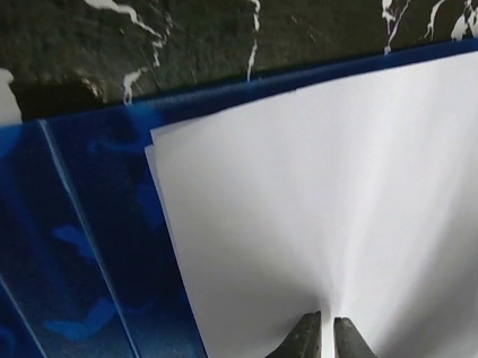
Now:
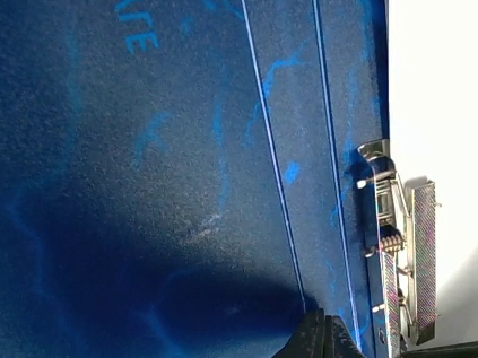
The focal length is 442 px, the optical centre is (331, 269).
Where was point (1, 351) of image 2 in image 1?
out of view
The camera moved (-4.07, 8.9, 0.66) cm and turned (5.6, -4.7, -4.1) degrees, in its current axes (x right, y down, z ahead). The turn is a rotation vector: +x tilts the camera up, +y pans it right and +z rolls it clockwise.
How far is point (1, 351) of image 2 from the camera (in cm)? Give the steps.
In image 1: out of view, so can't triangulate
Depth by eye: about 10.2 cm
